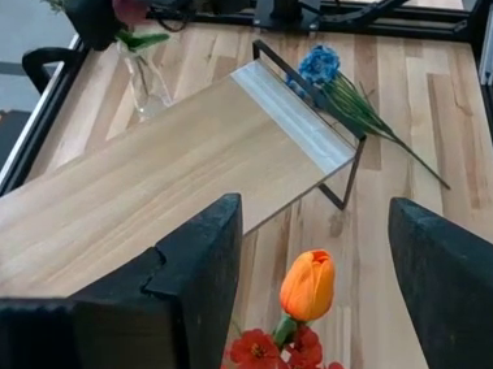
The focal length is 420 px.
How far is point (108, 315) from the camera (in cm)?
4.0
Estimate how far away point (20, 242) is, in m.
0.428
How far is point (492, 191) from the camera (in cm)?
63.7
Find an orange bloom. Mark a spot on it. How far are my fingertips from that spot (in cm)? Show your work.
Where the fingertips would meet: at (322, 218), depth ≈ 11.0 cm
Orange bloom: at (305, 296), depth ≈ 25.7 cm
Ahead = object depth − fingertip depth = 25.7 − 11.0 = 14.7 cm
Right of the fingertips ≈ 0.3 cm
Down from the fingertips ≈ 7.4 cm
Straight-line distance = √(ahead² + right² + down²) = √(14.7² + 0.3² + 7.4²) = 16.5 cm
